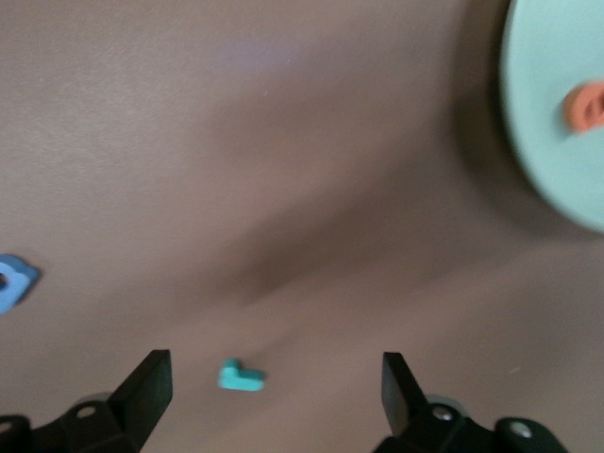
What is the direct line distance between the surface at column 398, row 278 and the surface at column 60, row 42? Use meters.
around 0.213 meters
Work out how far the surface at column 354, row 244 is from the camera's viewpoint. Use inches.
around 8.4 inches
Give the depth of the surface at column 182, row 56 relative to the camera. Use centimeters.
around 17.3 centimeters
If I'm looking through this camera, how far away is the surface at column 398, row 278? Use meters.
around 0.224 meters
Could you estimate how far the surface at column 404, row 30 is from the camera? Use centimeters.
around 18.1 centimeters
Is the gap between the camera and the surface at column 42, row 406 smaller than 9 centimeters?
no
